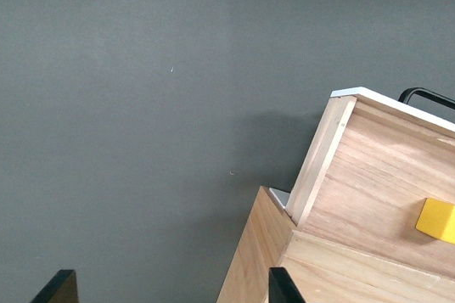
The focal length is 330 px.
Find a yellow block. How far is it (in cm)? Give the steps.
Pixel: (440, 221)
Opposite edges: (438, 239), (449, 204)
Size in the image = √((449 - 438)² + (239 - 204)²) = 37 px
Physical size ≈ 4.9 cm
Distance = focal length × physical size / size in the image = 330 × 4.9 / 37 = 43.7 cm
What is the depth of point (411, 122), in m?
0.41
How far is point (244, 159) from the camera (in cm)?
58.4
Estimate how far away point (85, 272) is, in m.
0.64
